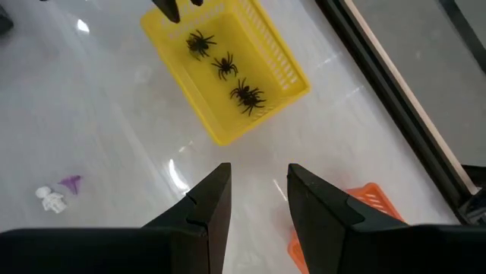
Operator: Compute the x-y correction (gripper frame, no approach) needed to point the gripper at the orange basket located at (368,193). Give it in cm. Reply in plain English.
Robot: The alignment correction needed for the orange basket located at (368,193) in gripper coordinates is 12.5 cm to the right and 9.5 cm down.
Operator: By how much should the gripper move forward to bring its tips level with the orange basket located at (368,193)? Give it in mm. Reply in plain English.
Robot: The forward distance from the fingertips along the tool axis to the orange basket located at (368,193) is 129 mm.
